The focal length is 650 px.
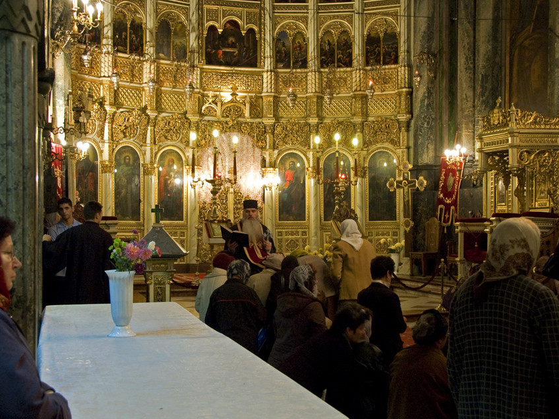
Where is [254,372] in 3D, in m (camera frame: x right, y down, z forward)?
(-0.09, 0.61, 2.43)

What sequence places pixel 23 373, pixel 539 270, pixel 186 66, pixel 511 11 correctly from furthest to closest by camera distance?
1. pixel 186 66
2. pixel 511 11
3. pixel 539 270
4. pixel 23 373

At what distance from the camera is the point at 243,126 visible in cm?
1941

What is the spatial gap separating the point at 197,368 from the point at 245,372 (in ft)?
0.66

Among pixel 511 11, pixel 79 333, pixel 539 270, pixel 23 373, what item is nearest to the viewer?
pixel 23 373

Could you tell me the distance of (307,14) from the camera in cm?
1984

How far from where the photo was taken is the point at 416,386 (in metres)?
3.28

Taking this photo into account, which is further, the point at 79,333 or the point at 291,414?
the point at 79,333

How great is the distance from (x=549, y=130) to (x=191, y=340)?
32.8 ft

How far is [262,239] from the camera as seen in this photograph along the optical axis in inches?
279

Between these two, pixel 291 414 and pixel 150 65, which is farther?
pixel 150 65

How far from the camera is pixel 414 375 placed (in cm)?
328

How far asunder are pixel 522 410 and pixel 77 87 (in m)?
16.0

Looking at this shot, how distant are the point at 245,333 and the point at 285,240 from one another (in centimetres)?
1481

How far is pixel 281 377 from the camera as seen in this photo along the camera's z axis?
7.70 feet

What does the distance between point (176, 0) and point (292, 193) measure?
6.55 metres

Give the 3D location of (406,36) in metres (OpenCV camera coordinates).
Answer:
(3.73, -5.09, 19.19)

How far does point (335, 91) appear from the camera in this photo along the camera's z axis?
19.9m

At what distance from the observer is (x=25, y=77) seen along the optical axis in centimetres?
346

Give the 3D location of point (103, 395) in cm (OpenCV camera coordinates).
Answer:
(-58, 61, 213)

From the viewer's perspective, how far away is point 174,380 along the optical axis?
2.29 metres

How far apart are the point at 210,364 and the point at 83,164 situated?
608 inches

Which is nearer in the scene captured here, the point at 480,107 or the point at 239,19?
the point at 480,107
